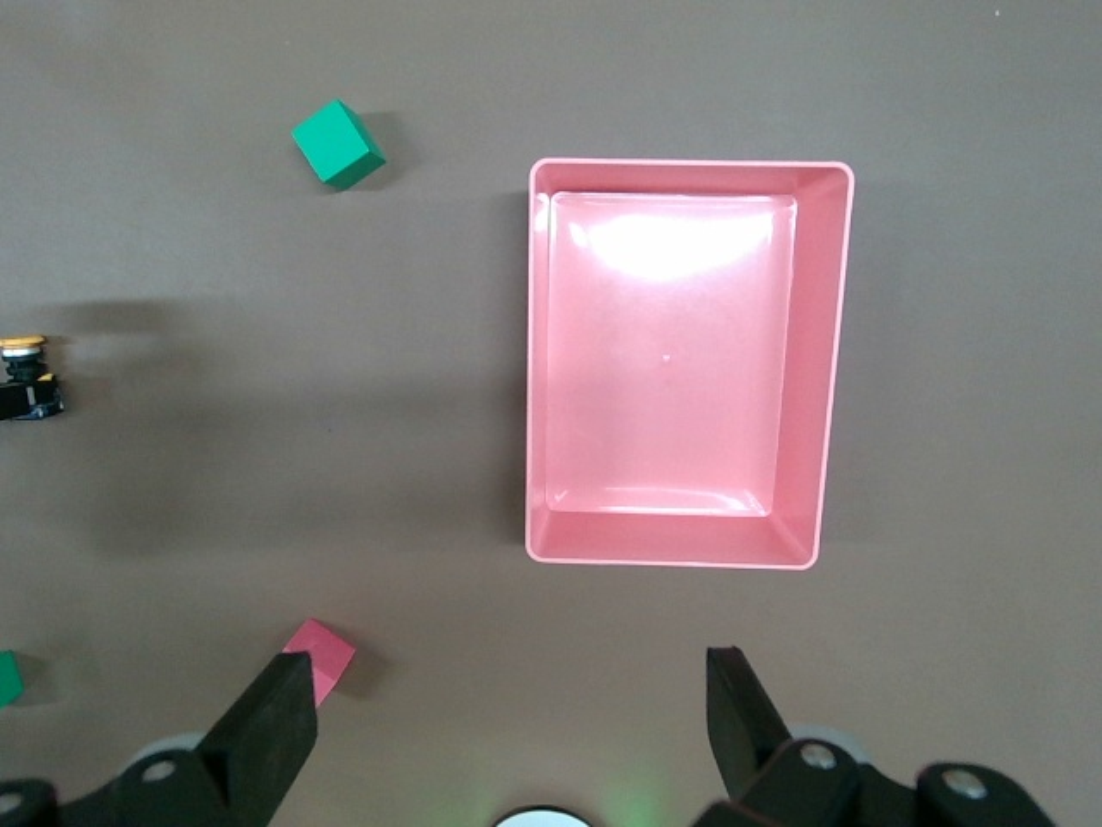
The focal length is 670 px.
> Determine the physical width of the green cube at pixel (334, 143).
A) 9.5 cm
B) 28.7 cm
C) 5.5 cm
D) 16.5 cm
C) 5.5 cm
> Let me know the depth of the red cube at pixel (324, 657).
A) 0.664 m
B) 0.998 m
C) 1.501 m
A) 0.664 m
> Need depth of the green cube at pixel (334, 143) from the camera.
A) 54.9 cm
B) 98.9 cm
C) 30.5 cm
A) 54.9 cm
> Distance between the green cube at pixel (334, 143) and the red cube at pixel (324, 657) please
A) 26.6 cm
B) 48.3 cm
B) 48.3 cm
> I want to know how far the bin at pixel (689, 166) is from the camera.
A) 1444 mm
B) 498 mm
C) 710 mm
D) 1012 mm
B) 498 mm
